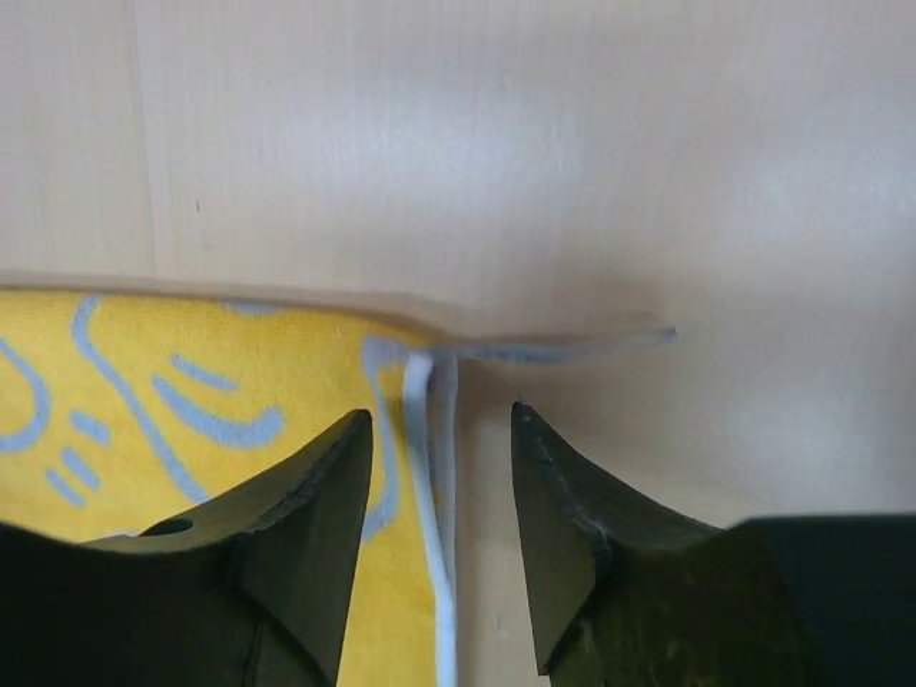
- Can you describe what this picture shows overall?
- A yellow cloth with a grey-blue pattern lies on a pale, slightly shiny surface. Two dark gripper fingers reach in from the bottom, on either side of the cloth's light-edged right side. A thin greyish strip sticks out to the right from the cloth's corner.
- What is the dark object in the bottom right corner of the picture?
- A gripper finger
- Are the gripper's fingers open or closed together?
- The fingers are open, with a gap between them.
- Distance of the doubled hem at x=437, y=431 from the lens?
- 16.3 cm
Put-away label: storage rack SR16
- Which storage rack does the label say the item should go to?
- SR16
